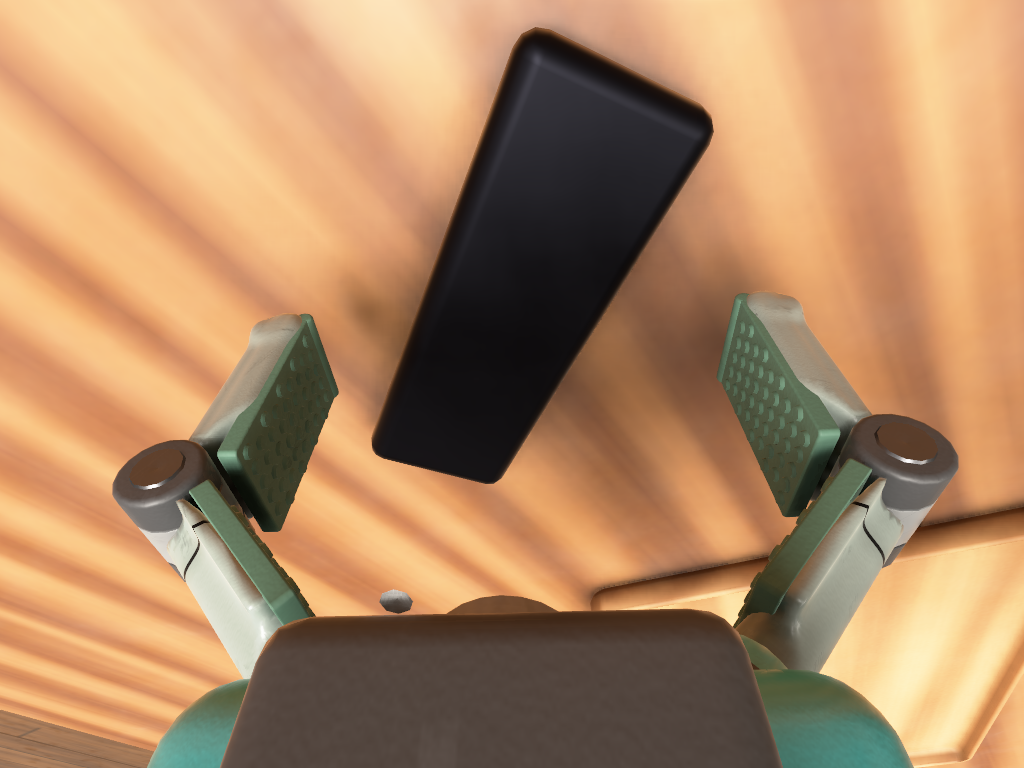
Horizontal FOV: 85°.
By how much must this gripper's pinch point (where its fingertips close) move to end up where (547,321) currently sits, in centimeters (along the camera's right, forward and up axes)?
(0.7, 2.1, 0.8)

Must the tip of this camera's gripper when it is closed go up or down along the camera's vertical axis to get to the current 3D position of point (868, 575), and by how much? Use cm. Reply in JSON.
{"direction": "down", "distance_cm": 3.8}

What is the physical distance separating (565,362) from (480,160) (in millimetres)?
63

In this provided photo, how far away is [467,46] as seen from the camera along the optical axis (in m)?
0.125

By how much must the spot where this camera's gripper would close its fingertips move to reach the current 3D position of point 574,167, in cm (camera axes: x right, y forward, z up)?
(1.2, -0.7, 4.0)

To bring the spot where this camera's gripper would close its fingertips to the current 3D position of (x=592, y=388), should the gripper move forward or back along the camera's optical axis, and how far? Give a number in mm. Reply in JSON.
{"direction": "forward", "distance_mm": 56}

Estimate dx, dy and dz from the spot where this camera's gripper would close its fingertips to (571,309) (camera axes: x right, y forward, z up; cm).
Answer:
(1.4, 1.8, 1.1)

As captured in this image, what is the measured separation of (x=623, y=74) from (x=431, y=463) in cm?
13.2

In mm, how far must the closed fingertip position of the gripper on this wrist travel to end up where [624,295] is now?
48

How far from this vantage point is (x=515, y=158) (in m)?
0.127

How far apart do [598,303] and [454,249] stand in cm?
4.2

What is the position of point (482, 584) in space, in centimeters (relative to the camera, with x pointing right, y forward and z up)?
(-1.5, 27.6, -9.9)

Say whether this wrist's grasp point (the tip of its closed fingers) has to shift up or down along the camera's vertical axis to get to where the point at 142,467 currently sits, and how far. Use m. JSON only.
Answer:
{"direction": "down", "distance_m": 0.024}

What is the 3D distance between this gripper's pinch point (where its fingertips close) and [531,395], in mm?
42

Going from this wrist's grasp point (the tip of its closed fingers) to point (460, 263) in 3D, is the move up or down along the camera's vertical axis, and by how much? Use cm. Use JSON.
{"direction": "up", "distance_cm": 2.1}

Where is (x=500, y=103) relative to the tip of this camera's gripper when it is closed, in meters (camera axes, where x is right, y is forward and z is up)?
(-0.005, -0.014, 0.051)

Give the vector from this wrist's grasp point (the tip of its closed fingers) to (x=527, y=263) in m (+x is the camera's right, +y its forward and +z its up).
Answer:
(0.001, 0.009, 0.021)

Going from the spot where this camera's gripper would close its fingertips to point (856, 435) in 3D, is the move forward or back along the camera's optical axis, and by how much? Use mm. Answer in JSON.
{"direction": "back", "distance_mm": 46}

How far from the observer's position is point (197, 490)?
0.091 meters

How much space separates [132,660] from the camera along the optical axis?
324 mm
